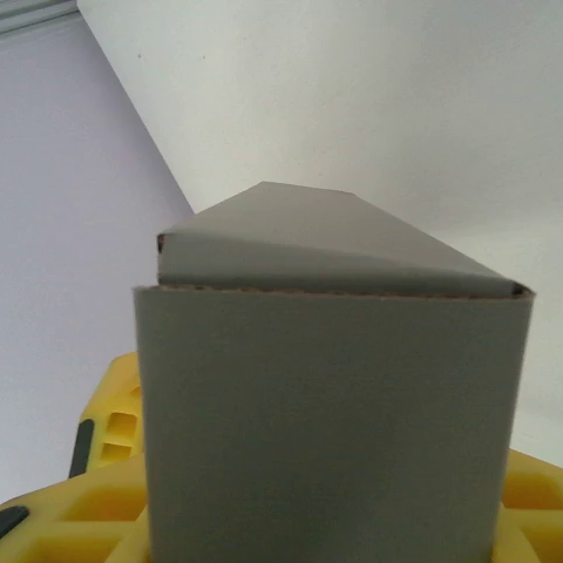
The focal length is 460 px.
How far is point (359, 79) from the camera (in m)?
0.280
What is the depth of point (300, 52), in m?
0.312
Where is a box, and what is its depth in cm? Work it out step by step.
Location: (326, 422)
Endpoints: (141, 372), (520, 372)
Size in the image = 520 - 141 = 379 px
True size ≈ 4.1 cm
Distance = focal length · true size / size in the image = 460 · 4.1 / 379 = 5.0 cm
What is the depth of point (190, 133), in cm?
57.2
